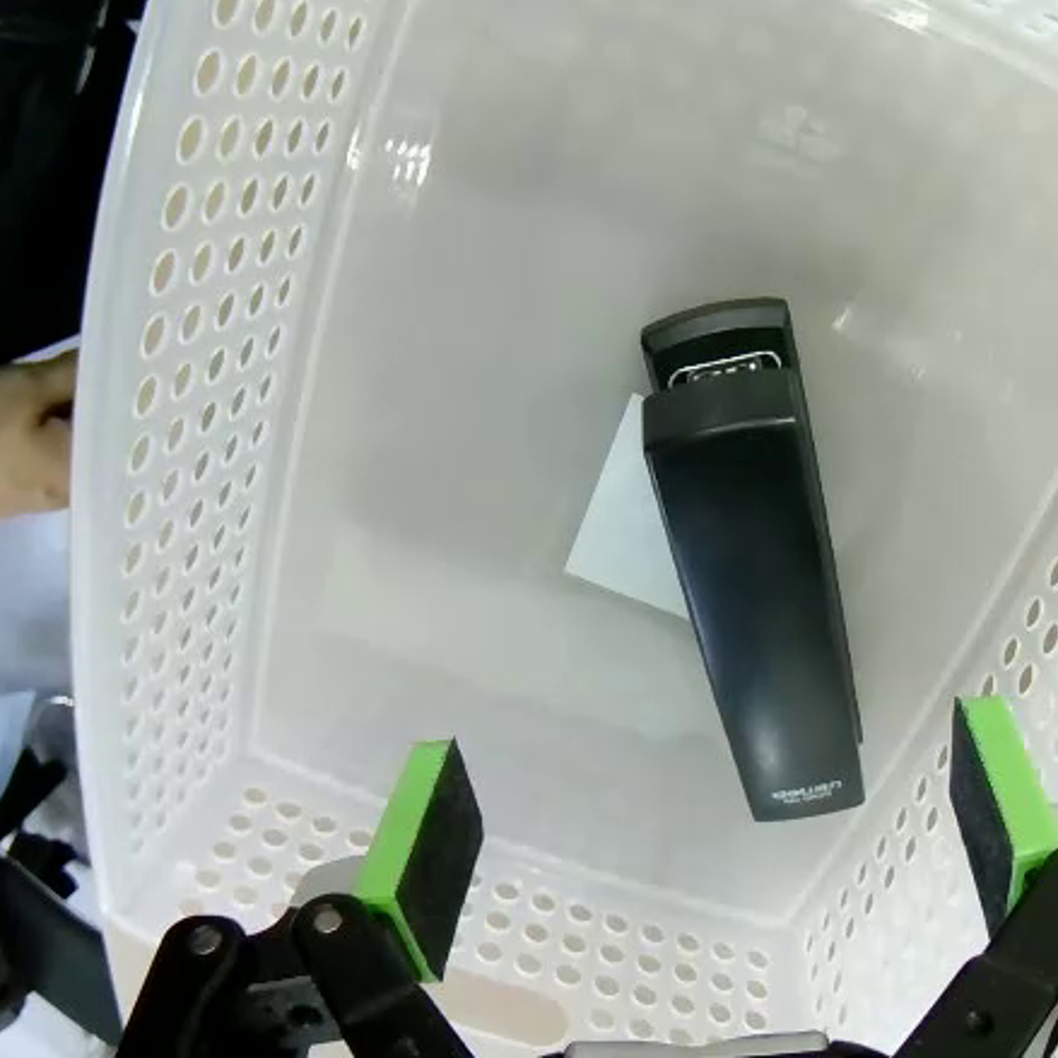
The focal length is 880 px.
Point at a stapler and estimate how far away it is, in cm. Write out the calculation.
Position in the image: (750, 586)
Edges: (676, 575), (833, 548)
Apparent size = √((833 − 676)² + (575 − 548)²) = 159 px
Actual size ≈ 2.9 cm
Distance from the camera = focal length × actual size ÷ apparent size = 880 × 2.9 ÷ 159 = 16.1 cm
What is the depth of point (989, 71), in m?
0.163
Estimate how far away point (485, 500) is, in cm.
21.2
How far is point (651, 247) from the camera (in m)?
0.186
